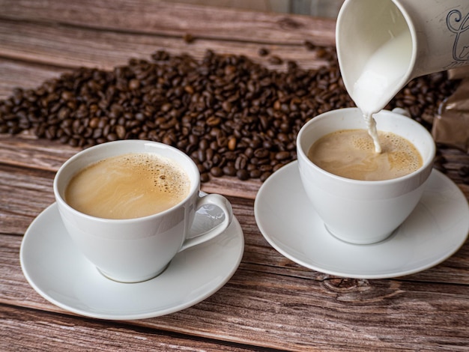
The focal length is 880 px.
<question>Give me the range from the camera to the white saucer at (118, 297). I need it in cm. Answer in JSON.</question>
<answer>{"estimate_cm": 57.5}</answer>
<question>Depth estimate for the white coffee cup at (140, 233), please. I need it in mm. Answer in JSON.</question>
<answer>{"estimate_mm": 557}</answer>
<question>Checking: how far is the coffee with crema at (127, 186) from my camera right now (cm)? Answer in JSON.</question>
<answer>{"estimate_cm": 60.1}</answer>
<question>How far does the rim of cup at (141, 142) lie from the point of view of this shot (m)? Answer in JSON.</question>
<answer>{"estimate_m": 0.632}</answer>
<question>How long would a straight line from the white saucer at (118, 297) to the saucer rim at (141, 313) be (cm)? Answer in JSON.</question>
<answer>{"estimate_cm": 2.8}</answer>
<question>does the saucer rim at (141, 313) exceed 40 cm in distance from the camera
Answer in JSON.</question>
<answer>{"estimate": true}</answer>
